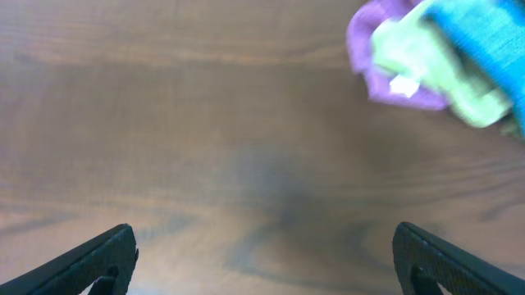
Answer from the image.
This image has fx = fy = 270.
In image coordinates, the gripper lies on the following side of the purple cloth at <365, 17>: left.
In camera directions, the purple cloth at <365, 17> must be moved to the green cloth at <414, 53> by 2.8 cm right, 5.9 cm down and 5.0 cm back.
